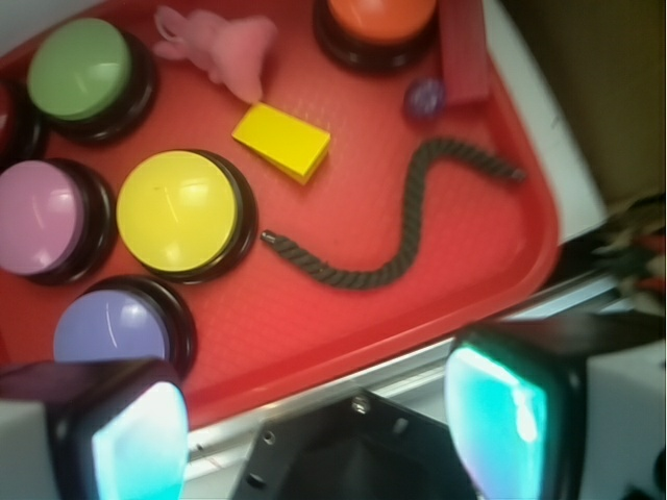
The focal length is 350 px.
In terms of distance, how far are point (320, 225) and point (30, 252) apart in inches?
7.13

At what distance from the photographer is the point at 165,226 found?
0.638 feet

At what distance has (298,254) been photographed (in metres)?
0.22

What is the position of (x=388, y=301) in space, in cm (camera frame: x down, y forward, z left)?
(3.1, 22.6, -4.7)

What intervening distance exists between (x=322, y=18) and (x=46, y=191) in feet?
0.67

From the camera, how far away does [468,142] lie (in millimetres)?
221

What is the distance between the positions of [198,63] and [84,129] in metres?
0.09

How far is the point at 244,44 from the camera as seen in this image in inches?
7.49

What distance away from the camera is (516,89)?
23.4 centimetres

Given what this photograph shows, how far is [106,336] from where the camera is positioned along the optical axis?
19.5cm

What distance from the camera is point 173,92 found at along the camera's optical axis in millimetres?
229

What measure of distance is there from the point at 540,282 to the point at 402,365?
10.3 centimetres

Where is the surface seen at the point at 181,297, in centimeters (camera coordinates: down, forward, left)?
(2.8, 22.6, 8.9)

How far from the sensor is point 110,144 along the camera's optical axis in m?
0.23

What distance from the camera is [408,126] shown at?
22.9 cm

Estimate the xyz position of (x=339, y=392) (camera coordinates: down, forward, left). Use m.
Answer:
(0.086, 0.215, -0.014)

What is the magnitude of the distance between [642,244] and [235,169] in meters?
0.26

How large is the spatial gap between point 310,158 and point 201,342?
13.8 centimetres
